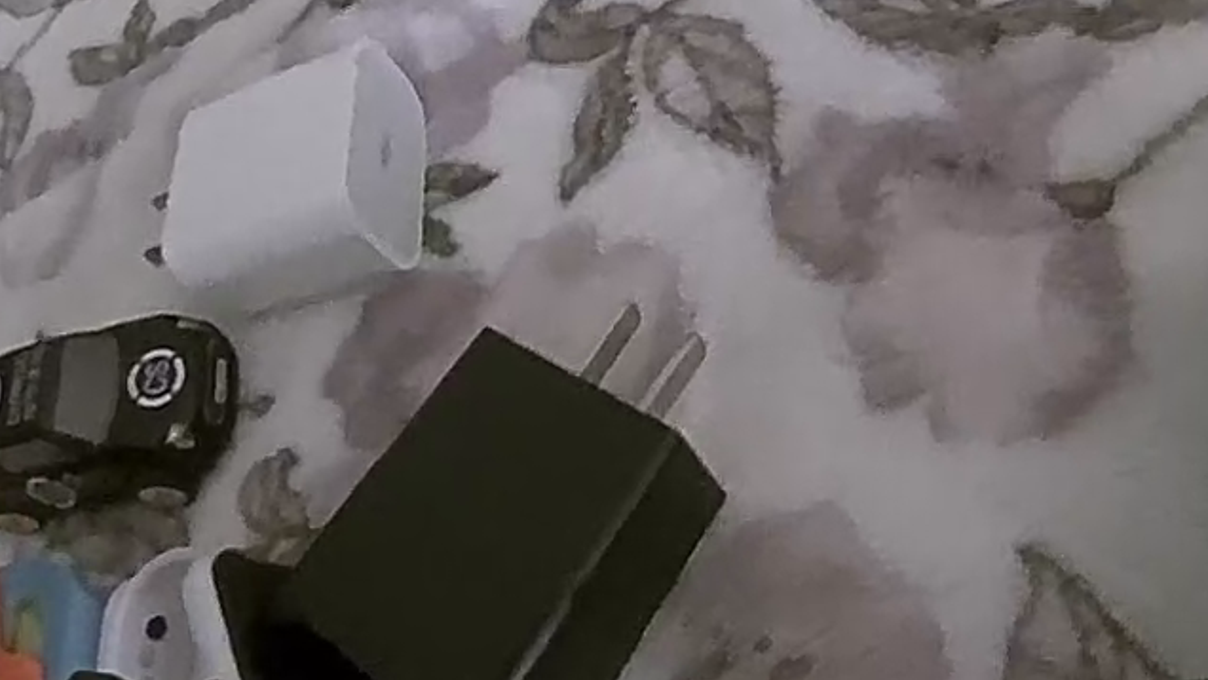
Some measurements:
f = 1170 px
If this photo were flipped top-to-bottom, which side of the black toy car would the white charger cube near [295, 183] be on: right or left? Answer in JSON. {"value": "right"}
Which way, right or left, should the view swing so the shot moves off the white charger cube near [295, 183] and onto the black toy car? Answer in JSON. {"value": "left"}
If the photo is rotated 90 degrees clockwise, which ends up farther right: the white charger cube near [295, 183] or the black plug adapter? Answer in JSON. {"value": "the white charger cube"}
